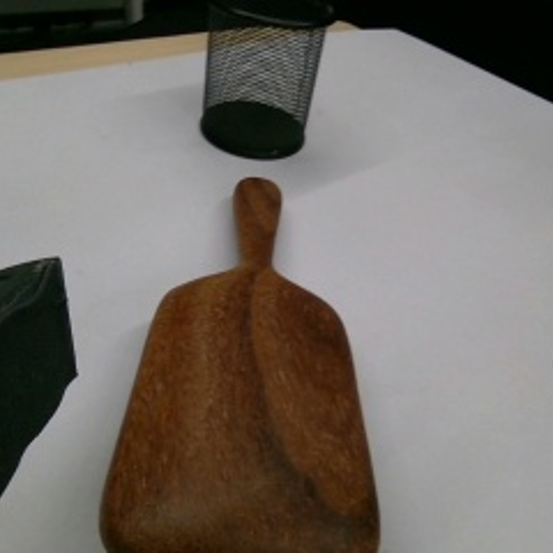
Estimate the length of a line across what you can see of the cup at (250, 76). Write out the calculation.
Actual span: about 7.5 cm
Edge pixels: (206, 74), (314, 81)
Apparent span = sqrt((314 - 206)^2 + (81 - 74)^2) = 108 px
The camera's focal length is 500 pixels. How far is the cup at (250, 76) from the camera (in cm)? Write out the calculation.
Distance = focal length * actual span / apparent span = 500 * 7.5 / 108 = 34.7 cm
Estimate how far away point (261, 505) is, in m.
0.140
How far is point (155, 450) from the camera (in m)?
0.150
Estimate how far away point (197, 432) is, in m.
0.154
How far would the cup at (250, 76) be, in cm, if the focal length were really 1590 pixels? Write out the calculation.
Distance = focal length * actual span / apparent span = 1590 * 7.5 / 108 = 110.4 cm
